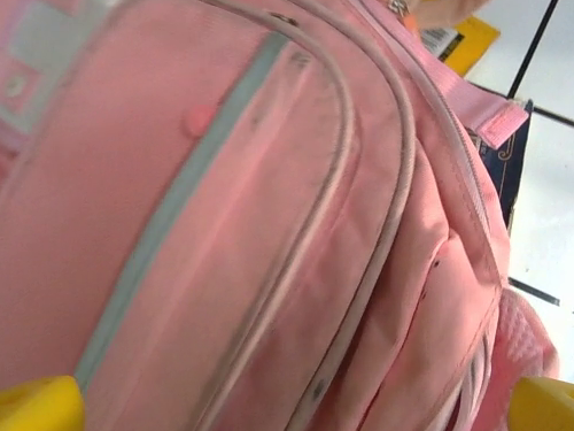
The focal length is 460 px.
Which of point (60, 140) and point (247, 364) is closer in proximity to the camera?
point (247, 364)

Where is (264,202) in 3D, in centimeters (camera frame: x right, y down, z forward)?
(-0.8, -0.5, 17.0)

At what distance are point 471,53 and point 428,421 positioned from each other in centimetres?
21.0

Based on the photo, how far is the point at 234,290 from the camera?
167 mm

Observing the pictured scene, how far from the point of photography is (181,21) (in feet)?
0.670

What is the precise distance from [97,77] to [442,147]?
15.9 cm

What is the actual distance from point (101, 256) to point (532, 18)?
28.1 centimetres

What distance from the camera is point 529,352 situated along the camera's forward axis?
0.160m

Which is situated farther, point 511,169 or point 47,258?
point 511,169

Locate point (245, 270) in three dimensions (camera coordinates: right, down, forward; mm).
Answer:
(-15, 20, 167)

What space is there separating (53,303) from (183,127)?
95 mm

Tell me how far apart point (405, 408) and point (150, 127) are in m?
0.151

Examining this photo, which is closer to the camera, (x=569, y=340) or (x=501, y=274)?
(x=501, y=274)

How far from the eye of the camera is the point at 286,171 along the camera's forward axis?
0.171 meters

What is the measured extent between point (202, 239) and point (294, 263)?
0.126ft

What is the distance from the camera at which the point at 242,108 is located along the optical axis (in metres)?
0.182

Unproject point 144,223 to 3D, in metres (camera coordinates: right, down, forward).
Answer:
(-0.059, 0.003, 0.188)

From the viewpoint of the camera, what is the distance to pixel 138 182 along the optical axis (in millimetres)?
194

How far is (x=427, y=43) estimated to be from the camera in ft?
0.882

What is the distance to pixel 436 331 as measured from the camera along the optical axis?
0.494 feet

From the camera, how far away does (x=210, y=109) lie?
0.189 meters

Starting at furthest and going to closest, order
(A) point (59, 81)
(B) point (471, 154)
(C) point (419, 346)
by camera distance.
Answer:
(A) point (59, 81), (B) point (471, 154), (C) point (419, 346)

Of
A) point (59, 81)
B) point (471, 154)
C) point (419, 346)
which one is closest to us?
point (419, 346)
